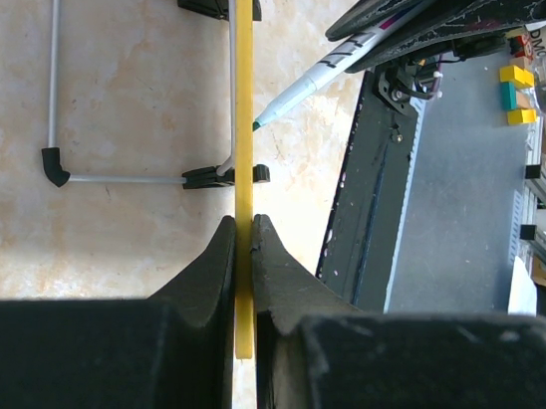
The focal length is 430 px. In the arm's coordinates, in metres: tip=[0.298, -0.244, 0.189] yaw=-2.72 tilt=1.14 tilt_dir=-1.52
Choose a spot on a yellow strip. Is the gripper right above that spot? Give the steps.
Yellow strip: at (246, 167)
Going straight down, the gripper lands at: (85, 228)
Offset right in the picture ≈ -0.006 m (as if seen from straight overhead; perspective puts the point's pixel right of the landing spot)
Offset up in the picture ≈ 0.019 m
Picture right, in the arm's axes = (cos(yaw), sin(yaw)) = (cos(-2.72), sin(-2.72)) = (-0.912, -0.409)
Picture up, in the arm's axes = (-sin(yaw), cos(yaw)) = (0.409, -0.912)
Move = offset right · picture right + offset up · picture up = -0.006 · (-0.912, -0.409) + 0.019 · (0.409, -0.912) = (0.013, -0.015) m
Target = tip + move = (0.298, -0.244) + (0.013, -0.015) = (0.311, -0.259) m
Distance to move = √(0.013² + (-0.015)²) = 0.01985 m
Lined up (within 0.02 m)? 0.01985 < 0.02, so yes
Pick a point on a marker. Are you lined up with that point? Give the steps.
Marker: at (364, 41)
Going straight down, the gripper lands at: (85, 228)
Offset right in the picture ≈ 0.054 m
Offset up in the picture ≈ 0.079 m
Picture right, in the arm's axes = (cos(yaw), sin(yaw)) = (cos(-2.72), sin(-2.72)) = (-0.912, -0.409)
Picture up, in the arm's axes = (-sin(yaw), cos(yaw)) = (0.409, -0.912)
Move = offset right · picture right + offset up · picture up = 0.054 · (-0.912, -0.409) + 0.079 · (0.409, -0.912) = (-0.017, -0.094) m
Target = tip + move = (0.298, -0.244) + (-0.017, -0.094) = (0.281, -0.338) m
Distance to move = √((-0.017)² + (-0.094)²) = 0.096 m
Lined up (within 0.02 m)? 0.096 ≥ 0.02, so no
